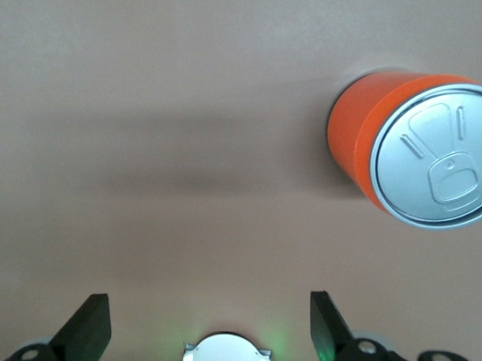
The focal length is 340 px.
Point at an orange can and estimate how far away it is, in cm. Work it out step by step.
Position in the image: (423, 140)
Opposite edges: (420, 73), (420, 226)
Apparent size = 226 - 73 = 153 px
Physical size: about 17.5 cm
Depth = focal length * physical size / apparent size = 340 * 17.5 / 153 = 38.9 cm
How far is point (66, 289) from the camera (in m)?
0.716
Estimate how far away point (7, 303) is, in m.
0.742
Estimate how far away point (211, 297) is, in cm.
69.1
